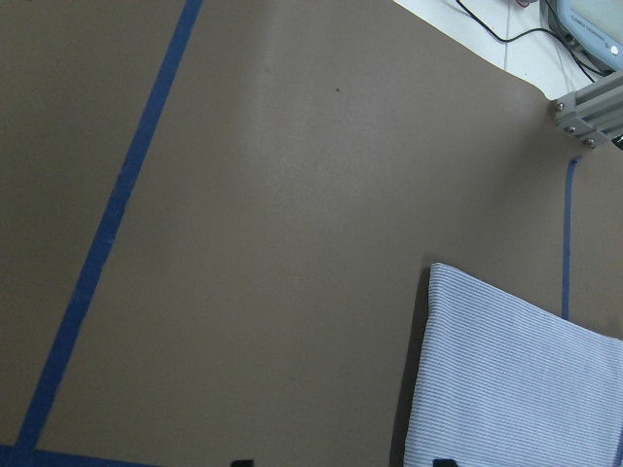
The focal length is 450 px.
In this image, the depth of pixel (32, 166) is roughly 245 millimetres.
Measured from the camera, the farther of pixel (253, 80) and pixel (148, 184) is pixel (253, 80).
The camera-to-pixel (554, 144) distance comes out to 471 millimetres.
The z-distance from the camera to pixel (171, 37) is 299 millimetres.
